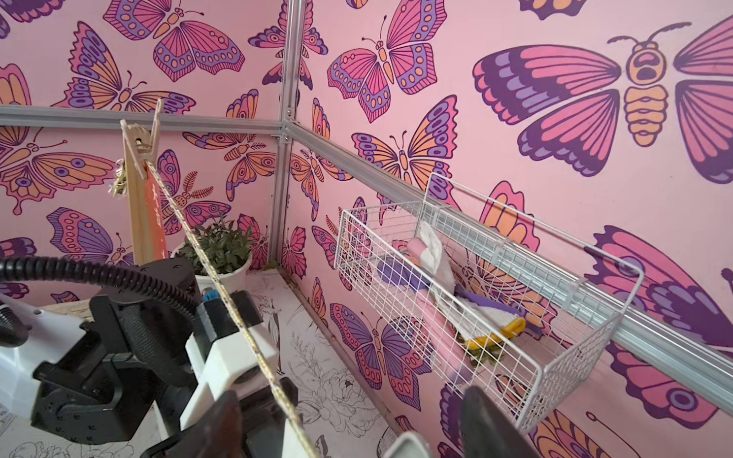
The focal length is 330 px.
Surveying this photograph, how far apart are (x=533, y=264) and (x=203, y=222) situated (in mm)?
779

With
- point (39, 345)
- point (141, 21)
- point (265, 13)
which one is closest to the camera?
point (39, 345)

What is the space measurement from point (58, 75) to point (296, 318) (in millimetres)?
661

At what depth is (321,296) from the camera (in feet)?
2.811

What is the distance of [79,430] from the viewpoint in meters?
0.254

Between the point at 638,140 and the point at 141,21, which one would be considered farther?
the point at 141,21

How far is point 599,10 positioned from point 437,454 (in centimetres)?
63.7

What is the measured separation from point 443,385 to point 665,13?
522 millimetres

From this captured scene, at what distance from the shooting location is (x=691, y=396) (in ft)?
1.096

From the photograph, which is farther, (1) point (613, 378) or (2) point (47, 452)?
(2) point (47, 452)

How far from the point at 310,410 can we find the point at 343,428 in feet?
0.224

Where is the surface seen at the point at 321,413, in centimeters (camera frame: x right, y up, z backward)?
(-8.6, -32.1, -62.6)

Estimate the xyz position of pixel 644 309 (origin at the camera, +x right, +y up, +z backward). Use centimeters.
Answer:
(28.1, -7.6, -35.4)

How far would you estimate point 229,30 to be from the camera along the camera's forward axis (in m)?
0.713

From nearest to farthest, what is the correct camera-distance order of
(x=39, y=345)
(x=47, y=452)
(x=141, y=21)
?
(x=39, y=345) < (x=47, y=452) < (x=141, y=21)

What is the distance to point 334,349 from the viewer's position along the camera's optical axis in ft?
2.526

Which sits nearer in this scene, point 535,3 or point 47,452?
point 535,3

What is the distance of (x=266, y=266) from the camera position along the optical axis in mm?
1006

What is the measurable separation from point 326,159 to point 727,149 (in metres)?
0.587

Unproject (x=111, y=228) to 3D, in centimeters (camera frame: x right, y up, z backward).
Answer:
(-58.4, 0.1, -73.1)

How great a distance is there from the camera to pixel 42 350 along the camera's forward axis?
249mm

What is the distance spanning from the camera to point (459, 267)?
1.696 feet

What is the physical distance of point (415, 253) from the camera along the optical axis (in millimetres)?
490
